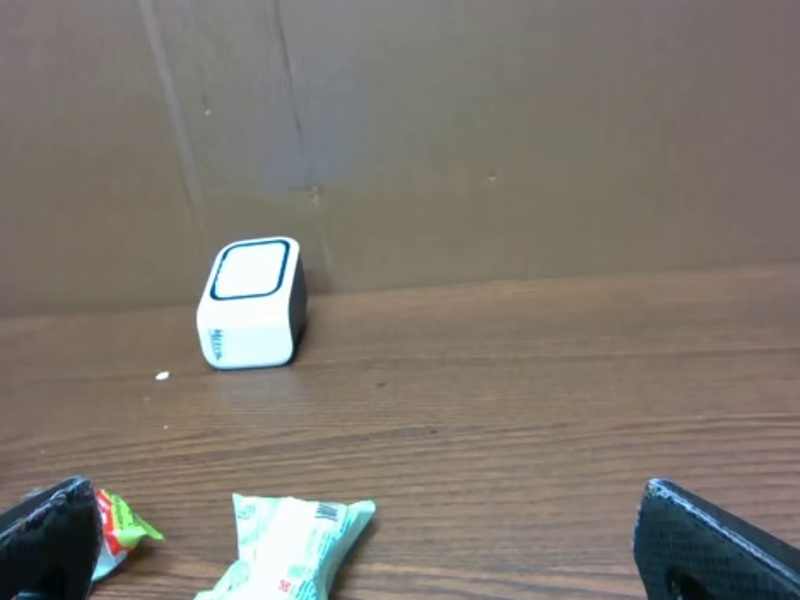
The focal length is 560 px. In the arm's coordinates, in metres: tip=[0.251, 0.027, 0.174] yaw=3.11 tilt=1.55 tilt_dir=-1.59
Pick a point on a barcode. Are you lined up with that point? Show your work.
Barcode: pixel (325, 511)
Spot straight below the gripper: below the picture
Gap right in the picture ≈ -0.046 m
Gap up in the picture ≈ 0.150 m
Picture right, in the arm's axes = (cos(yaw), sin(yaw)) = (cos(3.11), sin(3.11)) = (-1.000, 0.032)
Picture up, in the arm's axes = (-sin(yaw), cos(yaw)) = (-0.032, -1.000)
Move = gap right × picture right + gap up × picture up = -0.046 × (-1.000, 0.032) + 0.150 × (-0.032, -1.000) = (0.041, -0.151) m
New position = tip + move = (0.251, 0.027) + (0.041, -0.151) = (0.292, -0.124) m
Length of the move = √(0.041² + (-0.151)²) = 0.156 m
Lined up (within 0.02 m)? 0.156 ≥ 0.02, so no
